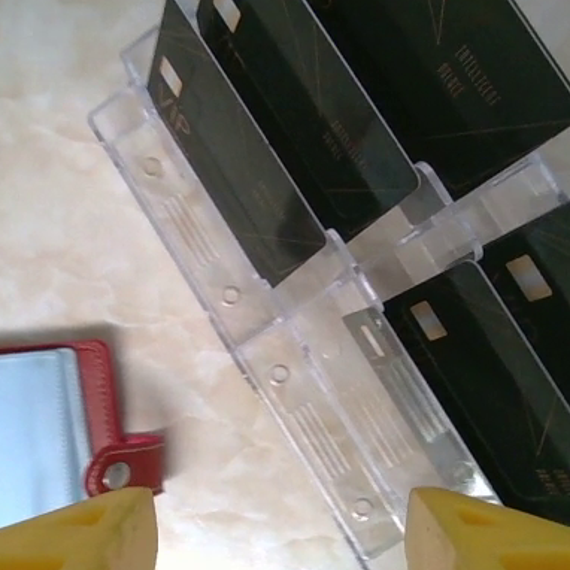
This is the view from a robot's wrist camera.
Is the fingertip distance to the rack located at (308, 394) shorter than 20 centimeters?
yes
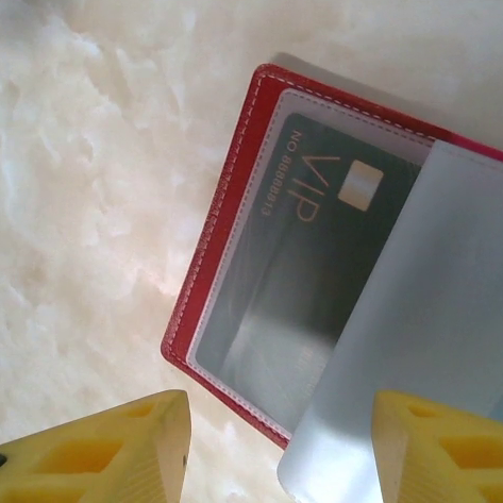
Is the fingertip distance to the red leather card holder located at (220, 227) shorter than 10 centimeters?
yes
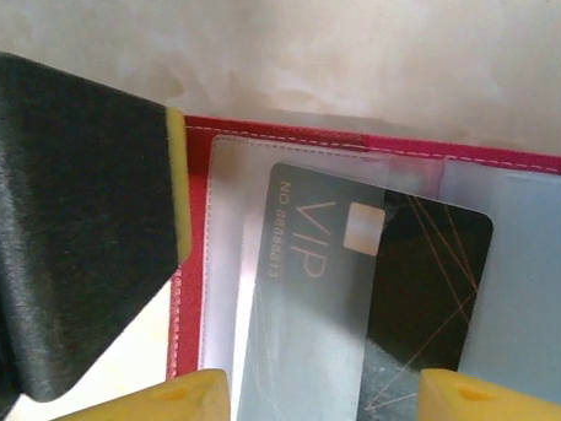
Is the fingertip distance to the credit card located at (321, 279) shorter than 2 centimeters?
no
